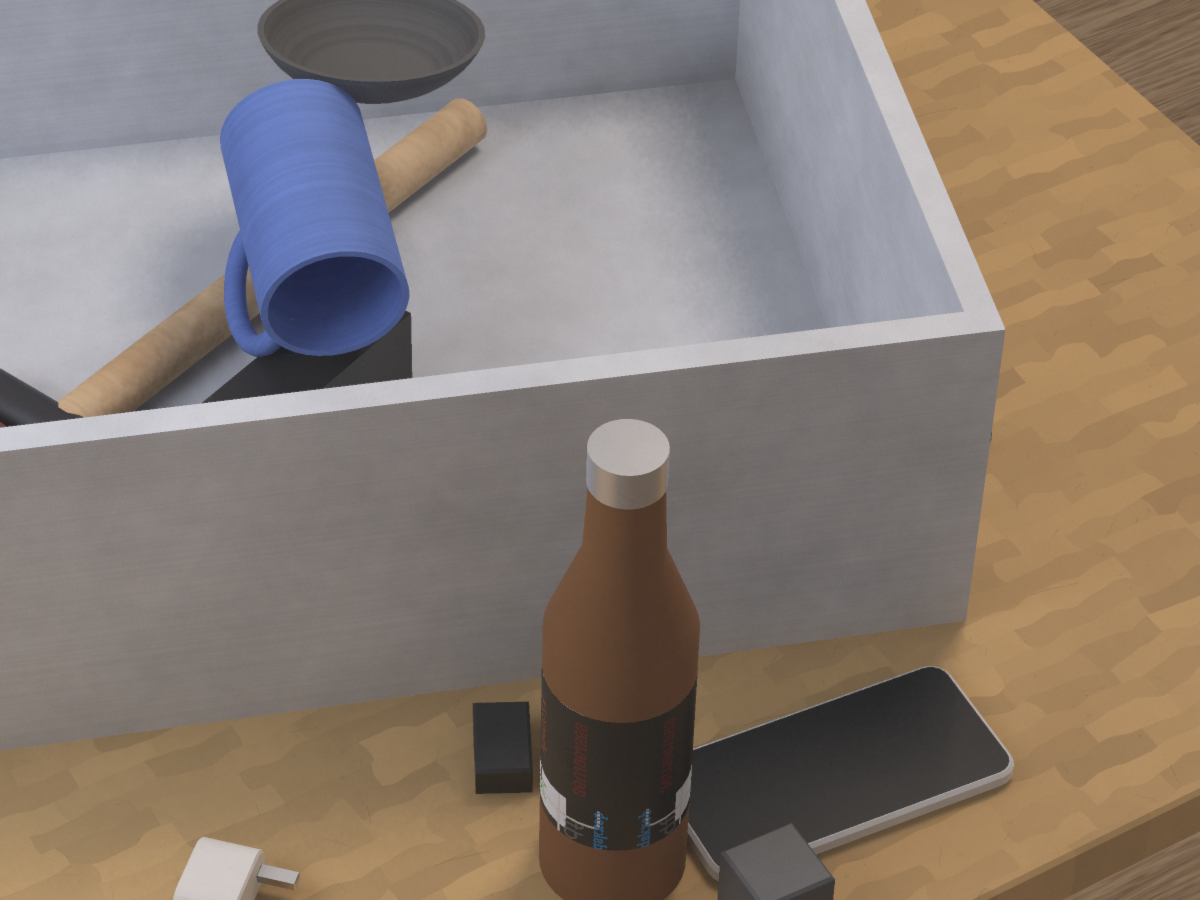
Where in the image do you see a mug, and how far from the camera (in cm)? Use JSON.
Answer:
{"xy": [305, 219], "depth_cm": 154.4}

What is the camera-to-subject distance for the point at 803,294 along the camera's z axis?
5.621 ft

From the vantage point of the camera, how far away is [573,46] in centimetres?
179.7

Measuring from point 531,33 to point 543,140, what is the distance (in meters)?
0.053

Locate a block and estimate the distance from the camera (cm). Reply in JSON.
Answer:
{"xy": [502, 747], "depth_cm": 148.5}

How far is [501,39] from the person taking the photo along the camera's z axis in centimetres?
178.5

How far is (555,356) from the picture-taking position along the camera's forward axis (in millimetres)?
1677

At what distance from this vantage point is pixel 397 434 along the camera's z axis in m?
1.419

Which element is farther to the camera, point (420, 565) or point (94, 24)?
point (94, 24)

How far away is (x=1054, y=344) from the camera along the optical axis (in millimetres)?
1696

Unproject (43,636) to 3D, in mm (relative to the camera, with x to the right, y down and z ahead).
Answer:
(-226, 76, 1456)

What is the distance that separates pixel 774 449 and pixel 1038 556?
0.183 metres

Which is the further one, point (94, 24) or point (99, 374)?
point (94, 24)

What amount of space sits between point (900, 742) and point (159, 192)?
19.42 inches

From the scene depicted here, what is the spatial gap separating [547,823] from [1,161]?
1.728 feet

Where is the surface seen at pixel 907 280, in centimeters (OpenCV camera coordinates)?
(13.2, -7.3, 153.8)

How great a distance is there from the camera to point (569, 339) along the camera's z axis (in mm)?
1686

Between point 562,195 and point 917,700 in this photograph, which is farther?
point 562,195

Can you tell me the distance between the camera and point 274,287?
153.9 centimetres
